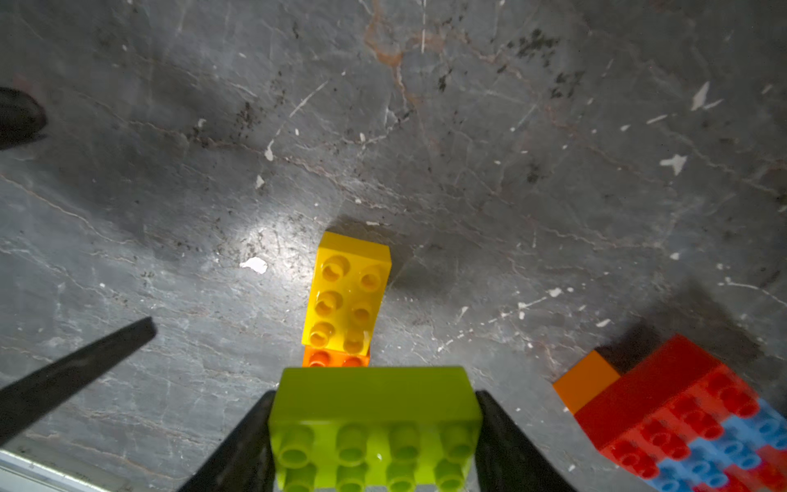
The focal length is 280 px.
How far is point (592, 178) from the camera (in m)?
0.124
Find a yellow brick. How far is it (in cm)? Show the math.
Pixel: (347, 294)
Edges: (332, 349), (358, 239)
Apparent span = sqrt((358 - 332)^2 + (349 - 239)^2) = 113 px
Actual span ≈ 5.0 cm
Distance = focal length * actual span / apparent span = 280 * 5.0 / 113 = 12.4 cm
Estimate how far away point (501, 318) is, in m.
0.151
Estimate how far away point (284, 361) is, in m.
0.158
